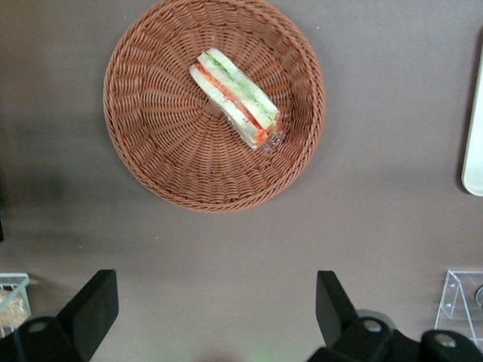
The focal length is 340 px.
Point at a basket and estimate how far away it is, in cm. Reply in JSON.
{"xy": [164, 172], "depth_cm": 50.0}
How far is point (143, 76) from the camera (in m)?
0.478
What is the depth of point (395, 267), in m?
0.577
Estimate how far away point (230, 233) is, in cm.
56.3
